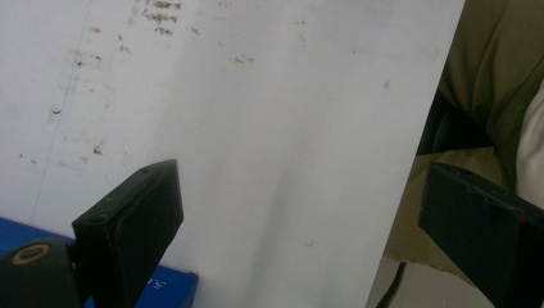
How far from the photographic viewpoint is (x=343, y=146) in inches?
9.20

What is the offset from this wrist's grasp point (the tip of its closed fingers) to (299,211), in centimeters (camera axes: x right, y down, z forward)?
(1.3, 4.0, 12.3)

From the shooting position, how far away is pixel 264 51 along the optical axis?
23.3 cm

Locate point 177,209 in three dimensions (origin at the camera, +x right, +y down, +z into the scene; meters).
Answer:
(-0.032, 0.018, 0.093)

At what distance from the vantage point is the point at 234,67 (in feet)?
0.768

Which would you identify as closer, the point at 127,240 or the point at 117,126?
the point at 127,240

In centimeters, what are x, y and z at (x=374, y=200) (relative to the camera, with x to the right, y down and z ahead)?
(8.6, 3.9, 23.5)

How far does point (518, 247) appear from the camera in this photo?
0.059 metres

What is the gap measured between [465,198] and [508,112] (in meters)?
0.411

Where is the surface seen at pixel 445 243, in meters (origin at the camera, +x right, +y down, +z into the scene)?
(0.051, 0.026, 0.081)

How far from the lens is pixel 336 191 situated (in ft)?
0.772

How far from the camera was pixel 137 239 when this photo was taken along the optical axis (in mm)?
69

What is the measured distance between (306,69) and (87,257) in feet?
0.680

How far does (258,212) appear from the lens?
23.8 centimetres

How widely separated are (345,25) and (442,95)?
30.3 cm

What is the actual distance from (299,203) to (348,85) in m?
0.107

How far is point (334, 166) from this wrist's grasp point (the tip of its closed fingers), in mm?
128

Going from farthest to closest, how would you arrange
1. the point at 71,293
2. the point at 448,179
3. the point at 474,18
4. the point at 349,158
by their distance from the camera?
the point at 474,18, the point at 349,158, the point at 448,179, the point at 71,293

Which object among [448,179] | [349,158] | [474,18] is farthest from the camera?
[474,18]

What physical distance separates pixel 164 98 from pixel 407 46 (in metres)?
0.208

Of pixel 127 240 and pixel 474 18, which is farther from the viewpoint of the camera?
pixel 474 18

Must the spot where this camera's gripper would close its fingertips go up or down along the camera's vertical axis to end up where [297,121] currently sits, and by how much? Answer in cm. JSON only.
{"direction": "up", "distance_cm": 3.5}

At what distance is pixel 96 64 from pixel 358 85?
224 millimetres

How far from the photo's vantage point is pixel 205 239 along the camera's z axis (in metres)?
0.240

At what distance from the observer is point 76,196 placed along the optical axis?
0.795 feet

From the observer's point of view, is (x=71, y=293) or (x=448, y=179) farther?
(x=448, y=179)

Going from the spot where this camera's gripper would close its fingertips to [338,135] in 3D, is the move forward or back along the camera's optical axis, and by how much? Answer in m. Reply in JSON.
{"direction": "forward", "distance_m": 0.120}
